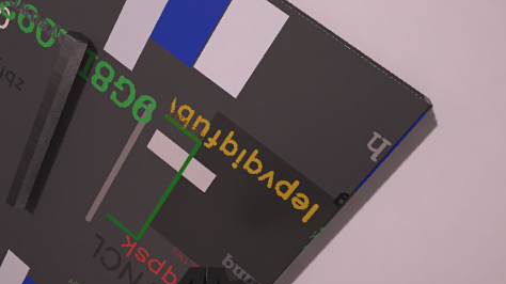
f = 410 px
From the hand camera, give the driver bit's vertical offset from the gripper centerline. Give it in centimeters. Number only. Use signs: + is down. -3.6
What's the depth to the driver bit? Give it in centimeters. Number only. 13.7
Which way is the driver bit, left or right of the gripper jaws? left
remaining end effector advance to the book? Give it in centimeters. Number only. 2.8
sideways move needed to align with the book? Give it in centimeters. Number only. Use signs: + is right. -1.9
